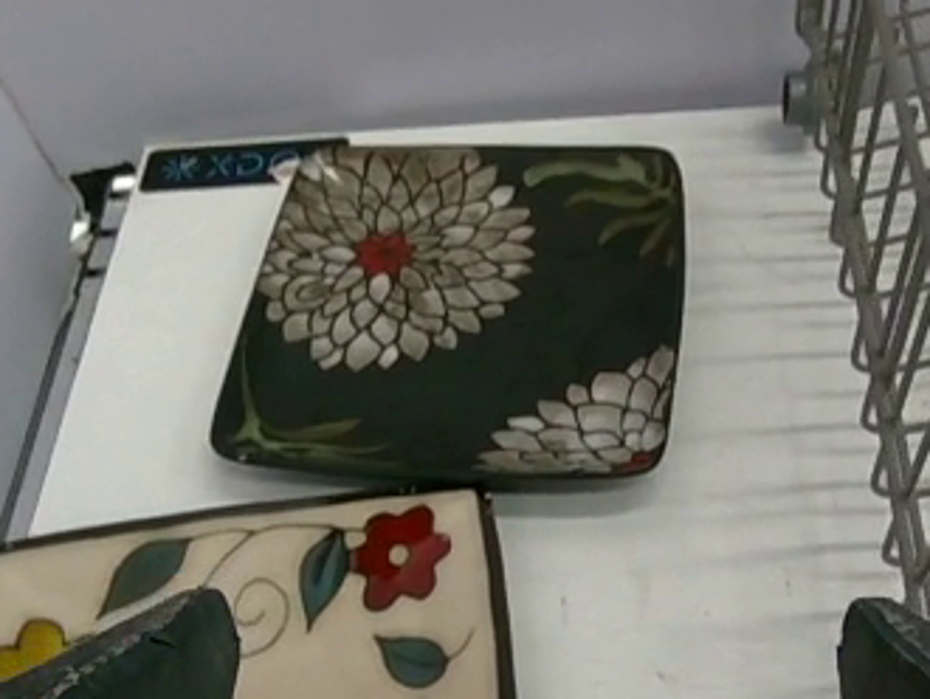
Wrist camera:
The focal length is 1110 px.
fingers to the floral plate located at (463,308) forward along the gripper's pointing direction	30.5cm
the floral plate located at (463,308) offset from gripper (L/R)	4.6cm left
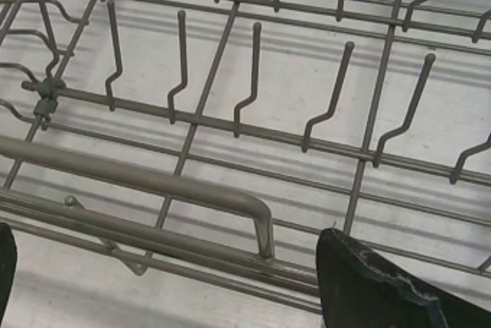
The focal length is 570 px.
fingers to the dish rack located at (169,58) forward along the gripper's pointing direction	26.3cm
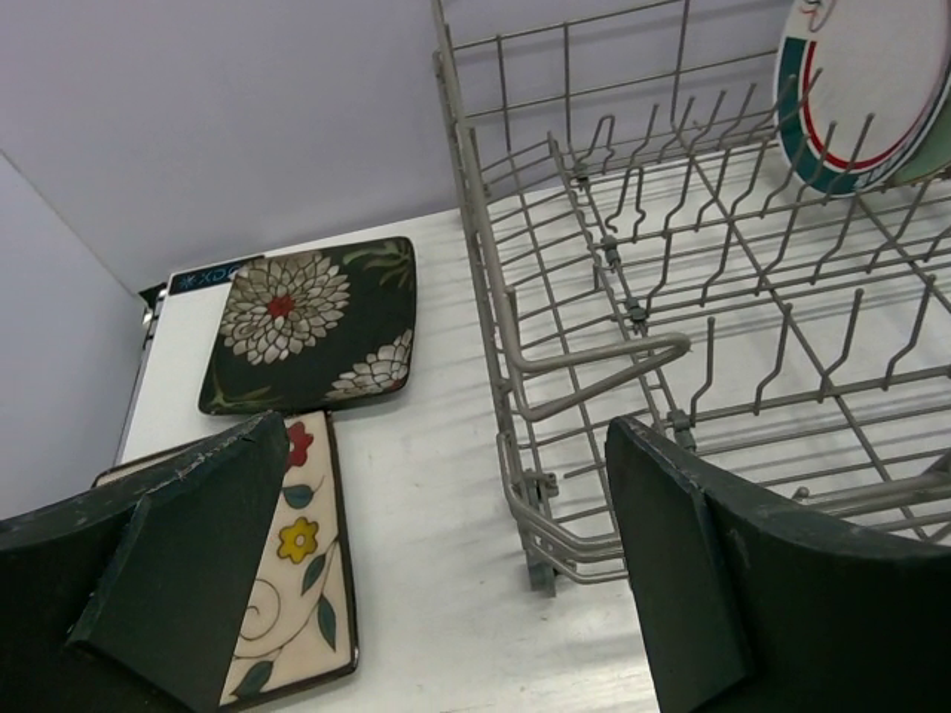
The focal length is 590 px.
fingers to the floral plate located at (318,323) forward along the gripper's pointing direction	30.1cm
